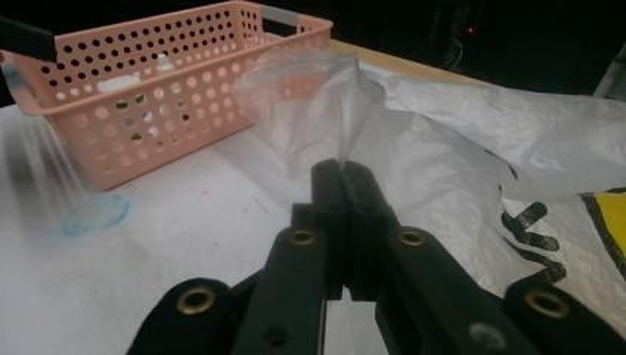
Q1. What's the range from the camera to pixel (272, 203) (cm)?
A1. 25.4 cm

Q2. What's the range from the camera to pixel (45, 160) (cm)?
A2. 31.8 cm

Q3. What's the range from the camera to pixel (220, 221) (cm)?
A3. 24.3 cm

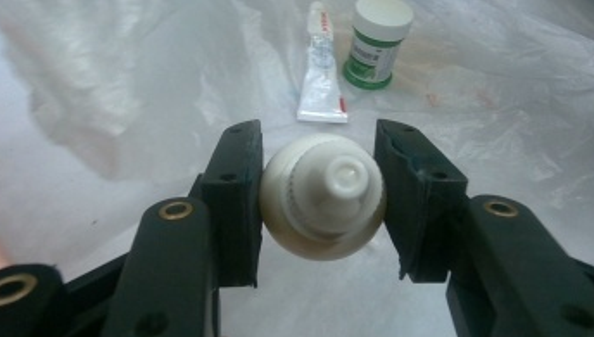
Q4. What's the range from the camera to pixel (318, 268) (cm)?
A4. 19.4 cm

Q5. What's the range from the camera to pixel (252, 40) (cm)?
A5. 29.7 cm

Q6. What's the range from the camera to pixel (553, 71) (cm)?
A6. 31.0 cm

